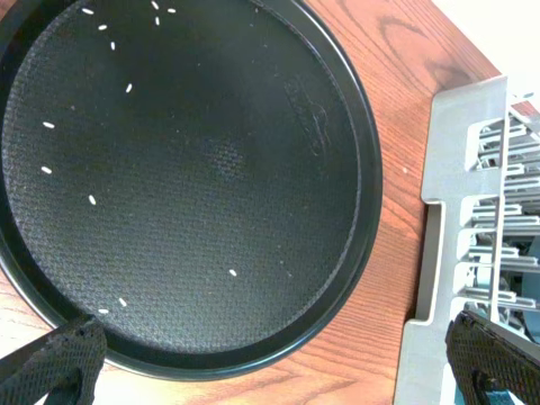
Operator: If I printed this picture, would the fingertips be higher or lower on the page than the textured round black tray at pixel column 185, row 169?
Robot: Lower.
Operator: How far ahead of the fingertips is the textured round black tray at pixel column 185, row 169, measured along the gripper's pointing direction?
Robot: 0.215 metres.
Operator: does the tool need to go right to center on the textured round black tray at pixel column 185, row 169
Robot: No.
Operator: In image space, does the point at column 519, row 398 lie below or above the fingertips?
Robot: Below.
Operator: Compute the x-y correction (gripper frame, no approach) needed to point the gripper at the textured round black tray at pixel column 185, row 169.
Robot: Left by 0.077 metres, down by 0.036 metres.
